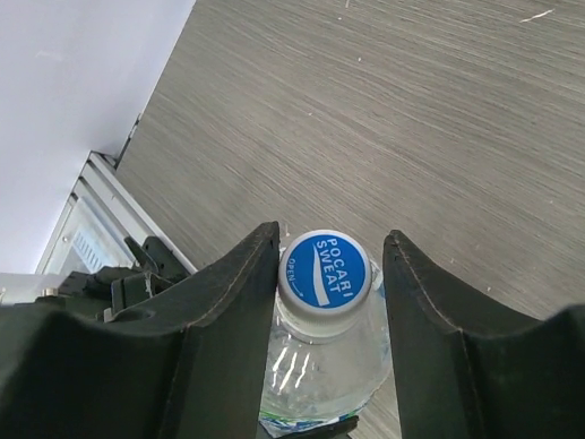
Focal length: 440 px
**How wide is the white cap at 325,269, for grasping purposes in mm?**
Best guess: 27mm.

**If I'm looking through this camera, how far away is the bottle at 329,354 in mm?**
150mm, roughly.

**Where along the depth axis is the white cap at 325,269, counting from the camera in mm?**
Roughly 135mm from the viewpoint.

